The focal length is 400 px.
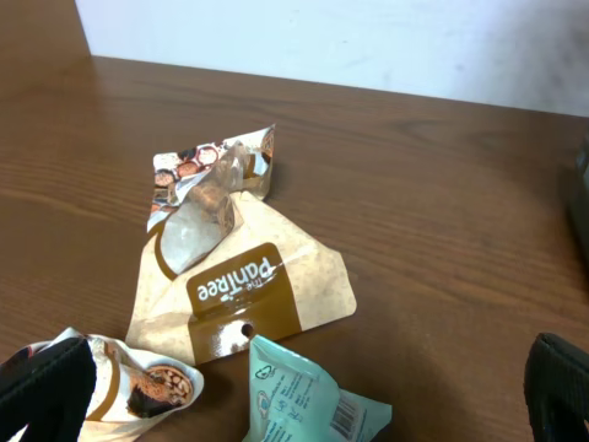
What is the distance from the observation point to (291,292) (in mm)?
260

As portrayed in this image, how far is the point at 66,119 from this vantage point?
496mm

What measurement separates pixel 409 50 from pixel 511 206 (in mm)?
264

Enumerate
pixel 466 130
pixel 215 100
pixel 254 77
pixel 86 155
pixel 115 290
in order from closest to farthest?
1. pixel 115 290
2. pixel 86 155
3. pixel 466 130
4. pixel 215 100
5. pixel 254 77

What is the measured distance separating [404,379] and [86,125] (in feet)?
1.50

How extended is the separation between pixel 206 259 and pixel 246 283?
3.4 centimetres

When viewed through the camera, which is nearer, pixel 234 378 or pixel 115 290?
pixel 234 378

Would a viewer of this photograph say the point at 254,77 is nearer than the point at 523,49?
No

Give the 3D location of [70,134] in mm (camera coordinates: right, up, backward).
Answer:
(-269, 104, -467)

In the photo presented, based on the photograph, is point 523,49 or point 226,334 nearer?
point 226,334

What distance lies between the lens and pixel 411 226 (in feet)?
1.16

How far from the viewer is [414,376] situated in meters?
0.25

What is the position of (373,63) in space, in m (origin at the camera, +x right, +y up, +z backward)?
(0.109, 0.217, -0.552)

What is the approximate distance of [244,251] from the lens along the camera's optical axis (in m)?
0.27

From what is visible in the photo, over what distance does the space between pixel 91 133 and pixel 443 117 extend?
1.431 ft

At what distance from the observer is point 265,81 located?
0.59 m

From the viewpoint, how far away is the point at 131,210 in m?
0.36

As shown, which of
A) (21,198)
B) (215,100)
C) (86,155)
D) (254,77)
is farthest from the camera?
(254,77)

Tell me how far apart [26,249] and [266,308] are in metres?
0.22

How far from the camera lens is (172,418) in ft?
0.74

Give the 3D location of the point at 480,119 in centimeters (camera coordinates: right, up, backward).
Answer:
(23.4, 12.8, -50.8)

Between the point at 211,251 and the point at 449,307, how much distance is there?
6.90 inches

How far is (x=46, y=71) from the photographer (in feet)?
1.95
